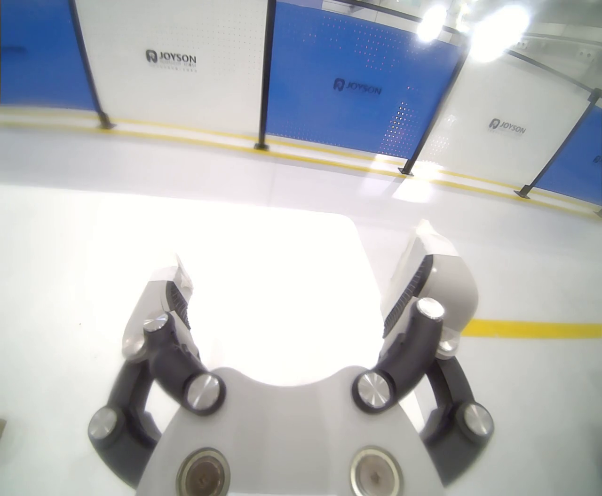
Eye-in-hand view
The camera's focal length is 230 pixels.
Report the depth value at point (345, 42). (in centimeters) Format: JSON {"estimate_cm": 160.6}
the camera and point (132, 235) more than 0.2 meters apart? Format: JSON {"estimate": true}
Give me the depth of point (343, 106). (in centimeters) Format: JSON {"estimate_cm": 191.1}
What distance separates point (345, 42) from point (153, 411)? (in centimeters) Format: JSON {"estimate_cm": 220.9}
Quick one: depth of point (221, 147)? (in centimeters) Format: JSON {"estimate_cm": 201.3}
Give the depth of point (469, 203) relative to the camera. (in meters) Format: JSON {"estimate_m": 2.021}
